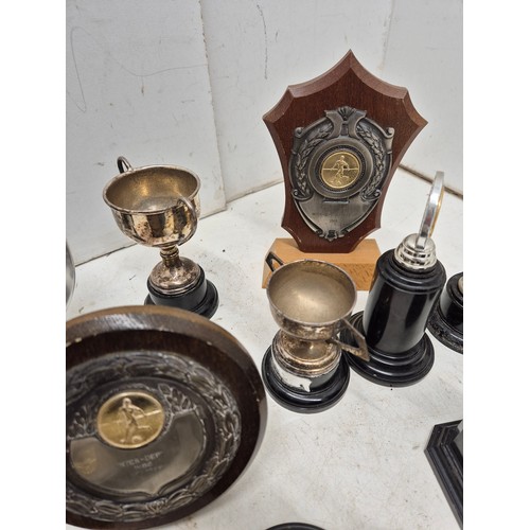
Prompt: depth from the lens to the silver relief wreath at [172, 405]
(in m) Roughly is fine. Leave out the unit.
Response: 0.25

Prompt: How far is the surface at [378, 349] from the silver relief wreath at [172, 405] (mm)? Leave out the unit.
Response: 146

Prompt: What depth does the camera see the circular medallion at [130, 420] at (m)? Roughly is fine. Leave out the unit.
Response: 0.25

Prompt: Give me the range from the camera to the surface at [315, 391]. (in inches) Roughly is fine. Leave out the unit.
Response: 13

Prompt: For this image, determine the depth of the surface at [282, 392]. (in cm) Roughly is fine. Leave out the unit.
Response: 34

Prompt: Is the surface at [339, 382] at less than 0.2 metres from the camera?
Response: no

